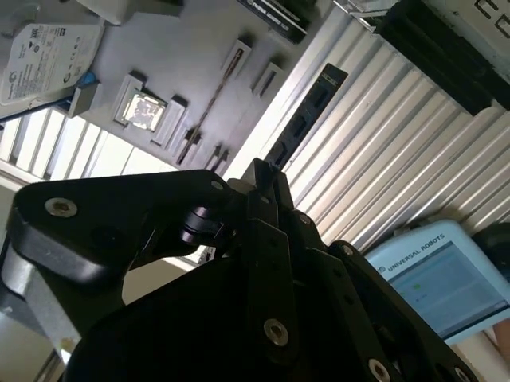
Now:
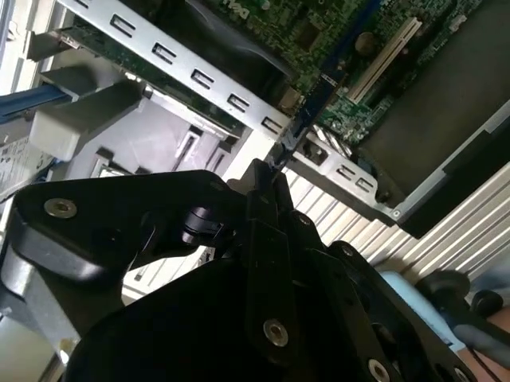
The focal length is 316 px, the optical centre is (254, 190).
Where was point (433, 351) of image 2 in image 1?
on the gripper
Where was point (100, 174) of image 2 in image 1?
[131, 102]
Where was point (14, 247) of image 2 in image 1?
on the gripper
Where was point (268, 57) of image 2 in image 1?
out of view
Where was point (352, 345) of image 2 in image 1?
on the gripper
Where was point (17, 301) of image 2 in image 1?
on the gripper
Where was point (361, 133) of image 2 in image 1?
hidden
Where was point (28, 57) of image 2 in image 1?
out of view
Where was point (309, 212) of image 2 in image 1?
[361, 151]
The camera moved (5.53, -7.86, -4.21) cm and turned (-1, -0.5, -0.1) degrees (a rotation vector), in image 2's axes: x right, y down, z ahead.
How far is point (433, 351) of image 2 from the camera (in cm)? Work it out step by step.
Match in image 1: it moves with the camera, so can't triangulate
Depth by eye ≈ 8.1 cm
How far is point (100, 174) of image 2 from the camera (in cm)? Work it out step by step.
Match in image 1: (131, 102)
Lens distortion: small
With the camera's turn undone = (131, 102) rotated by (1, 0.5, 0.1) degrees = (134, 96)
Disparity in y = 96 - 174 = -78 px
Pixels from centre = 96 - 190 = -94 px
Depth = (focal length * move down - pixels from centre * move ahead) / disparity = (316 * (-7.86) - (-94) * (-4.21)) / (-78) = (-2483.76 - 395.74) / (-78) = -2879.5 / (-78) = 36.9 cm
